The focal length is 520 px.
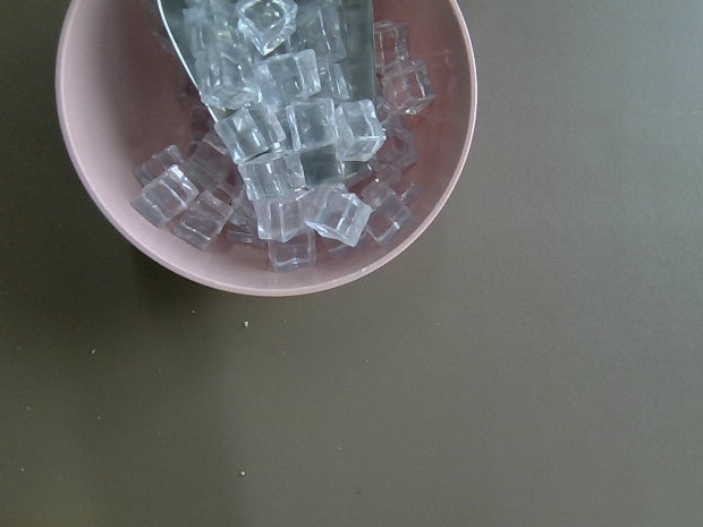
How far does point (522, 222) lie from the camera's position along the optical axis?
36.2 cm

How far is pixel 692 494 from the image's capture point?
14.91 inches

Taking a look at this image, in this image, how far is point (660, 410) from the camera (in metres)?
0.38

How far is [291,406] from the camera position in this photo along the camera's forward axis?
0.35 meters

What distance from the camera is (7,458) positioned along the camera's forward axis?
33.5 cm

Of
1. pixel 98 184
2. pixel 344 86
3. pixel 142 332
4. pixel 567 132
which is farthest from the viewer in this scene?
pixel 567 132

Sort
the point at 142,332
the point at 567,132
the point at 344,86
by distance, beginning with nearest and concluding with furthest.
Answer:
the point at 344,86 → the point at 142,332 → the point at 567,132

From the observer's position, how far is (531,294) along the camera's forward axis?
14.33 inches

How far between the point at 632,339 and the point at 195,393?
0.999ft

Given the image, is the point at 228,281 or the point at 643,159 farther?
the point at 643,159

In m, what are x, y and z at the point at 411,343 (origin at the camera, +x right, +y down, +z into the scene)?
(0.041, 0.055, 0.357)

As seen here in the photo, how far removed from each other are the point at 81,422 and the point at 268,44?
0.26 metres

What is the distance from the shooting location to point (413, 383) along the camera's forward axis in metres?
0.36

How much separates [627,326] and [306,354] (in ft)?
0.74

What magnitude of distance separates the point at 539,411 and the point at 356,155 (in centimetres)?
22.8

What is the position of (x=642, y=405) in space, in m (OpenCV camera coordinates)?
(0.208, 0.101, 0.373)

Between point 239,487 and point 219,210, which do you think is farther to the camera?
point 239,487

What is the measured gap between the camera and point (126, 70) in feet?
0.94

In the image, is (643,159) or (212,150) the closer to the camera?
(212,150)

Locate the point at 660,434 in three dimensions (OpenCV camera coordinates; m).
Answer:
(0.222, 0.123, 0.375)

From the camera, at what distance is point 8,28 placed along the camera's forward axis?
330 mm

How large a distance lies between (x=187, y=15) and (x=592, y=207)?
28.4 cm

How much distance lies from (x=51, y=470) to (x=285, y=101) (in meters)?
0.28
